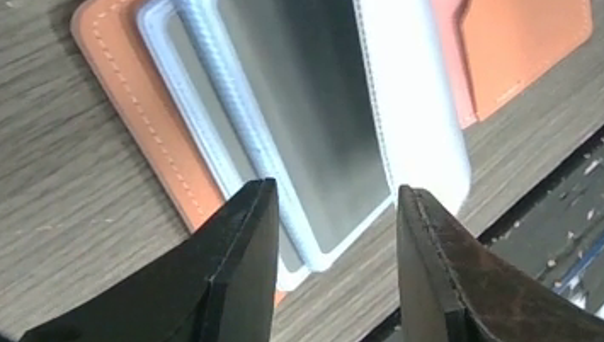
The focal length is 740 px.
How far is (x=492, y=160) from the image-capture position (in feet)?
0.902

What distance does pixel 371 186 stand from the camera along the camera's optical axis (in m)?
0.211

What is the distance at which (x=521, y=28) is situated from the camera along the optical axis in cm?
23.3

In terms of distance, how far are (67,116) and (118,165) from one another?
1.8cm

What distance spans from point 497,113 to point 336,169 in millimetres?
93

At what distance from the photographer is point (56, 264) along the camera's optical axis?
17.1 centimetres

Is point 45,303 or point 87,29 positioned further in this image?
point 45,303

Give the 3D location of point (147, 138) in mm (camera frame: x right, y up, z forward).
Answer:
(-34, 7, 166)

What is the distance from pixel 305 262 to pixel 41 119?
0.084 metres

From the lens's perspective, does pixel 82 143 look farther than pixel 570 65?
No

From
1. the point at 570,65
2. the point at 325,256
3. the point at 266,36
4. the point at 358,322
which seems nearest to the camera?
the point at 266,36

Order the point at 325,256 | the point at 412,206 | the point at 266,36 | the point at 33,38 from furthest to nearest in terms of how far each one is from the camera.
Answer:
the point at 325,256 > the point at 266,36 > the point at 33,38 > the point at 412,206

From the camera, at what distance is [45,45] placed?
149mm

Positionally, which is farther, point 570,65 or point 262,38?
point 570,65

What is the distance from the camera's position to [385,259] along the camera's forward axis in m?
0.252

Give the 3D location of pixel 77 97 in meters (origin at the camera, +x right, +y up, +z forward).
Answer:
(-0.047, 0.016, 0.158)

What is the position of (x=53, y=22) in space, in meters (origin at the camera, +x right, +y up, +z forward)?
(-0.050, 0.030, 0.148)

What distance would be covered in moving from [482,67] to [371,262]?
74 millimetres

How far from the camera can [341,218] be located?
0.208 m

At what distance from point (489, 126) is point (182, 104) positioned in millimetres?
138

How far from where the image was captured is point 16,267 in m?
0.164

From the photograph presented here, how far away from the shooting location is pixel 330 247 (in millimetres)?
209

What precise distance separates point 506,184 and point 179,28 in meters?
0.175
